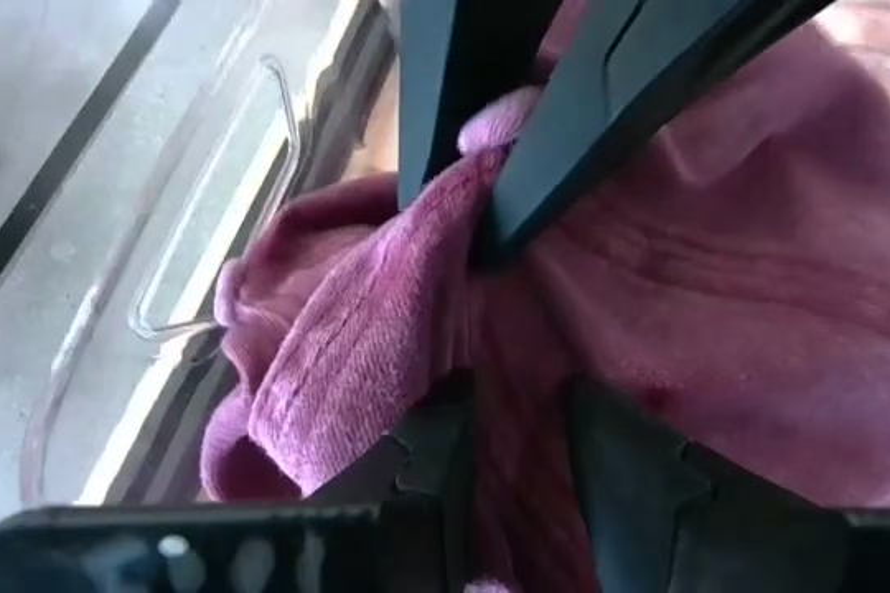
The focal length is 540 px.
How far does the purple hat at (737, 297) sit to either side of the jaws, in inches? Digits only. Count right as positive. 1.7
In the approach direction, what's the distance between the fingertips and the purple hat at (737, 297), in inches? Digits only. 0.2
